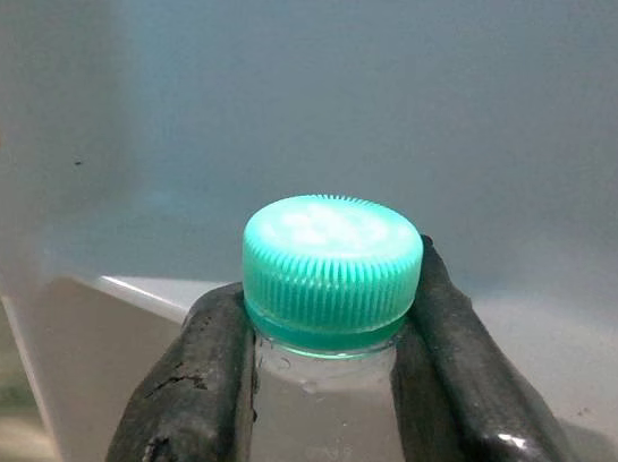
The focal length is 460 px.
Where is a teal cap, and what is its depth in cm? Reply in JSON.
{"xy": [332, 261], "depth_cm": 6.9}
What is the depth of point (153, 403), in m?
0.061
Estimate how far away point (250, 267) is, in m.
0.077
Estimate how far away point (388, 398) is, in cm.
8.2
